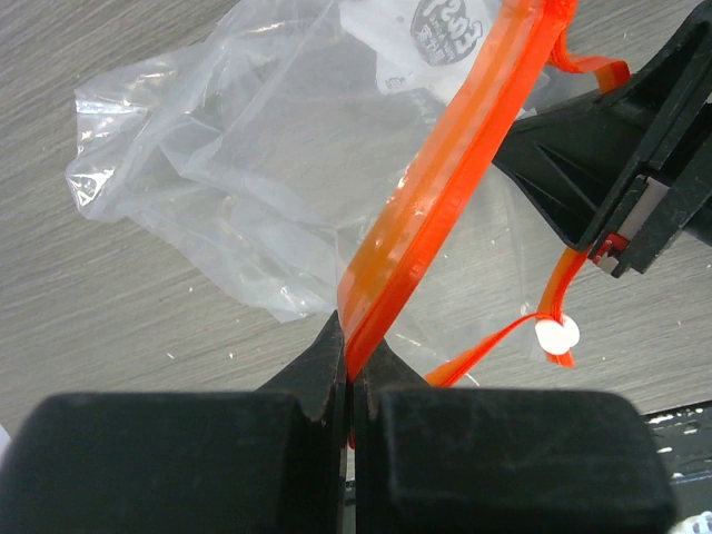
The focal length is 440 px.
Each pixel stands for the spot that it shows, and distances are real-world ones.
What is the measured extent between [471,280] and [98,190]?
29.2 cm

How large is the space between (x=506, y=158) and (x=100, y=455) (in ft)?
0.722

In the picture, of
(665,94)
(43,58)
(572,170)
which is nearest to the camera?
(665,94)

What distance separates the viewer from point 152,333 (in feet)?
1.226

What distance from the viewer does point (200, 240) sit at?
338mm

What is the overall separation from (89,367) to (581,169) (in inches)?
16.61

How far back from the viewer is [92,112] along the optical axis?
31.8cm

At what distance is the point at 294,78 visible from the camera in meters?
0.293

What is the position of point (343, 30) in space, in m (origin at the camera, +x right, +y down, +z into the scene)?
(-0.008, -0.153, 0.279)

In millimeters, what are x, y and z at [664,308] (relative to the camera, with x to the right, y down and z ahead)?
(219, 28, 306)

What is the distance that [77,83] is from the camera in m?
0.312

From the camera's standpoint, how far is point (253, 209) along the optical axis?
0.322 m

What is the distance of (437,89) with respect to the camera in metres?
0.281

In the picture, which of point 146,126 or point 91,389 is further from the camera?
point 91,389

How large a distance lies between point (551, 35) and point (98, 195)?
34.3 centimetres

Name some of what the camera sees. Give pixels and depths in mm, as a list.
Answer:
- bag (223, 156): 313 mm

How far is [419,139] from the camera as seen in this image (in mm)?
292

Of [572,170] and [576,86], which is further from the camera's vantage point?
[576,86]
